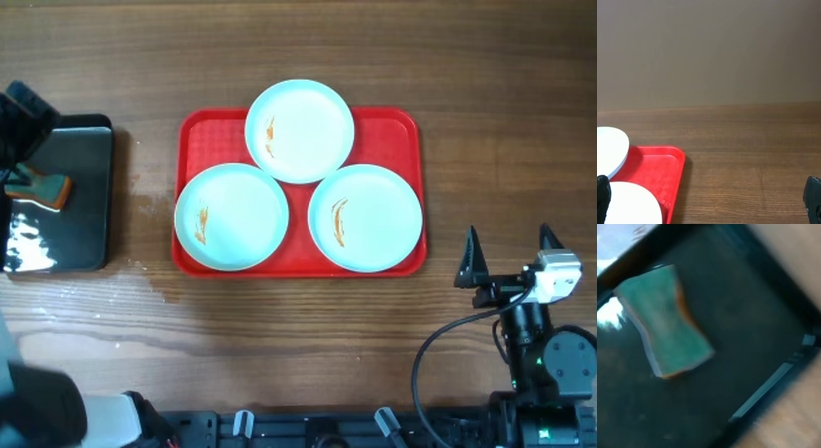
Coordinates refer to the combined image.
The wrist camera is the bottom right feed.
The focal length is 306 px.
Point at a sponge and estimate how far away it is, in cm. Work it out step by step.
Location: (664, 321)
Edge pixels: (642, 275), (687, 370)
Span in pixels = √((687 - 642)² + (370 - 275)²) = 105 px
Real span ≈ 9.2 cm
Distance from the camera = focal length × real span / span in pixels = 306 × 9.2 / 105 = 26.8 cm
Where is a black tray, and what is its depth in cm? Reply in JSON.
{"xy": [762, 302], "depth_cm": 32.3}
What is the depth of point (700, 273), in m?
0.31
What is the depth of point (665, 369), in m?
0.27
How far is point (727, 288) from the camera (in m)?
0.31
